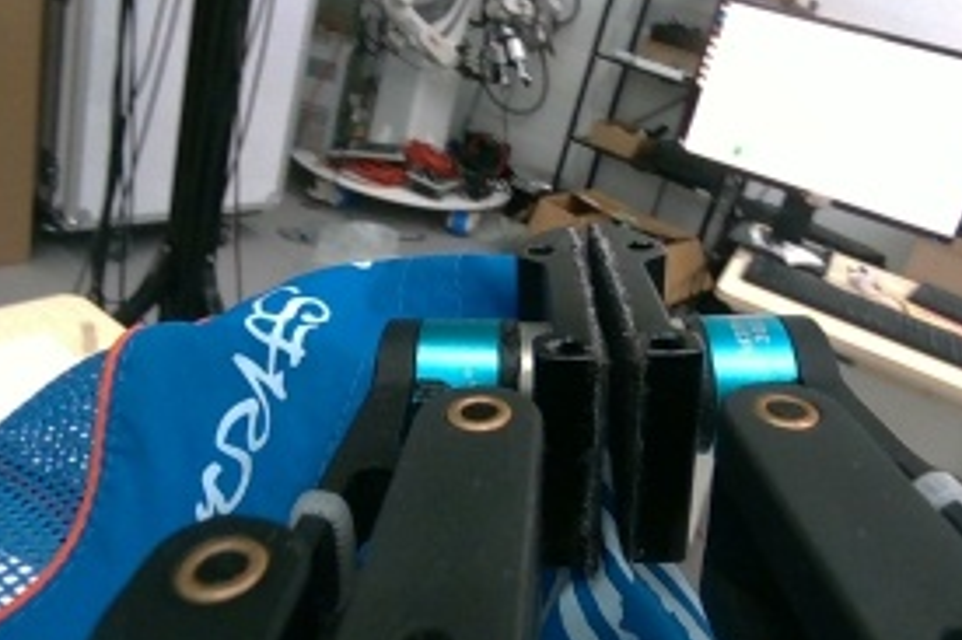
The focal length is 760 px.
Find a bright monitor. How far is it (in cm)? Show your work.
Position in the image: (855, 113)
Opposite edges: (834, 205), (875, 31)
Span in pixels = √((875 − 834)² + (205 − 31)²) = 179 px
True span ≈ 36.5 cm
Depth = focal length × true span / span in pixels = 760 × 36.5 / 179 = 155.0 cm
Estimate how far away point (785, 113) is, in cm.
165.7
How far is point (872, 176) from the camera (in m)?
1.606
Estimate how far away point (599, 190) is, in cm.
358.1
